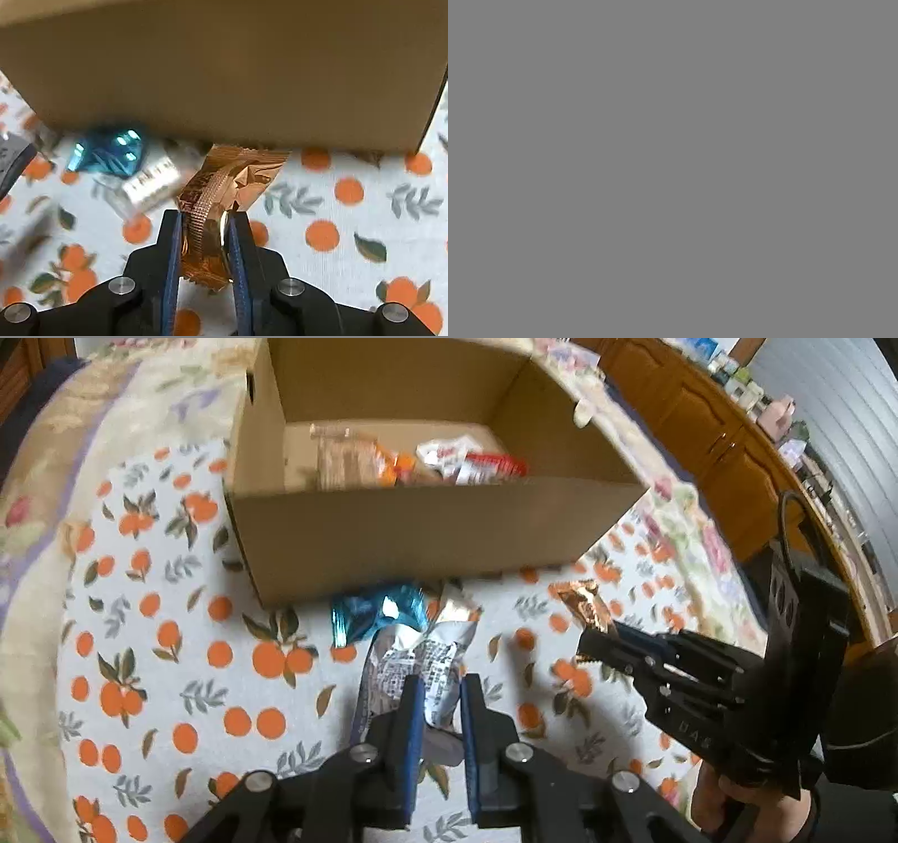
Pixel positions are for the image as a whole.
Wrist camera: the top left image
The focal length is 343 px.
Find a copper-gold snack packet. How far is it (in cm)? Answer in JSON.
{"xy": [218, 204], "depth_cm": 12.1}
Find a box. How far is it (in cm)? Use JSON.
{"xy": [229, 76], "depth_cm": 18.4}
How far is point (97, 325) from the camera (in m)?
0.064
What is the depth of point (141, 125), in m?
0.251
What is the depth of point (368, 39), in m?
0.140
